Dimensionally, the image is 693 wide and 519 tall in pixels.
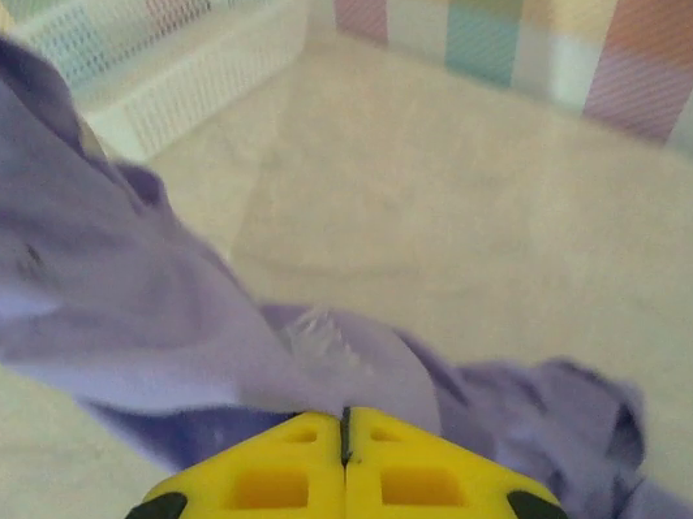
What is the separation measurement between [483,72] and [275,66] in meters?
0.26

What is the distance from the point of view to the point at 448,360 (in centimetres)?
41.1

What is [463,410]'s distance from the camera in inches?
13.70

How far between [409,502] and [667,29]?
1.712 feet

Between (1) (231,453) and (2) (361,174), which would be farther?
(2) (361,174)

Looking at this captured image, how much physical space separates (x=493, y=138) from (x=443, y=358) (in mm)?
263

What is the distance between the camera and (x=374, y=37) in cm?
67.4

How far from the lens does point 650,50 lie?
469 mm

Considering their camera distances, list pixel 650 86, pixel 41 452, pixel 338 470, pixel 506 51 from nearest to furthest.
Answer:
pixel 338 470
pixel 41 452
pixel 650 86
pixel 506 51

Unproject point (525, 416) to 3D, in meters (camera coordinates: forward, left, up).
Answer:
(0.343, -0.119, -0.104)

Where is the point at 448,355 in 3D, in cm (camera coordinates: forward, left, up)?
(41.5, -8.2, -7.7)

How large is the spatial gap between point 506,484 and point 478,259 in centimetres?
41.0

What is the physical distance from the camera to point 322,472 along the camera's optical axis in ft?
0.23

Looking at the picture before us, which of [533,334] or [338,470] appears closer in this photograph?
[338,470]

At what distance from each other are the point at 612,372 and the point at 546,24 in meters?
0.35

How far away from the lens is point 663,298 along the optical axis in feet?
1.38

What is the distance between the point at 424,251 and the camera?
1.558ft

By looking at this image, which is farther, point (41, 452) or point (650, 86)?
point (650, 86)

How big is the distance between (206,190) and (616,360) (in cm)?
42.2

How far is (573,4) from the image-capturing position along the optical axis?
0.48 meters

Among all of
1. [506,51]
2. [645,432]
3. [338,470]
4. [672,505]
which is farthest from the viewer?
[506,51]

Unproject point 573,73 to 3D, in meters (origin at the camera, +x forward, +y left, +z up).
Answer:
(0.532, -0.238, 0.195)

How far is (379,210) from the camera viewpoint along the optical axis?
509 mm
